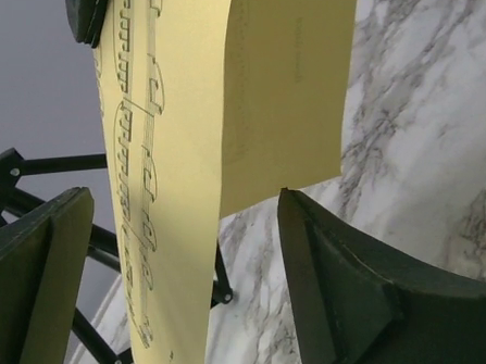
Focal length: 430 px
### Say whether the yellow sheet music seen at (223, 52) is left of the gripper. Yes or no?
no

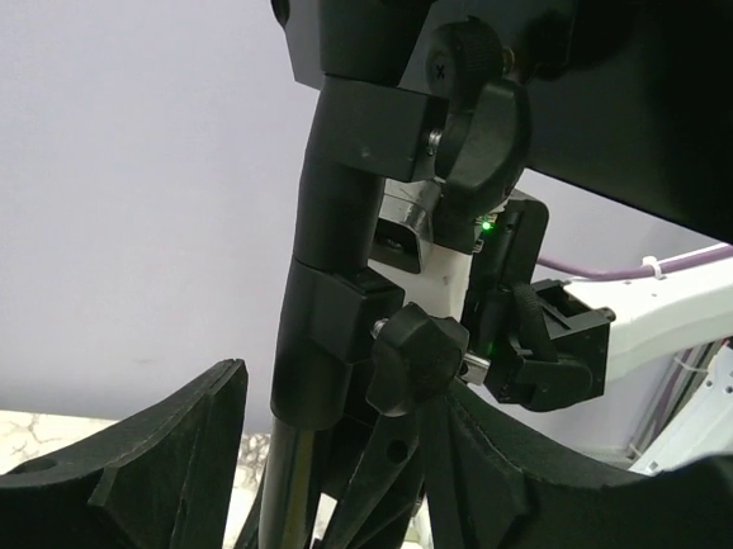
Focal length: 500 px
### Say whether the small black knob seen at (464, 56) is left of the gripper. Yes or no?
no

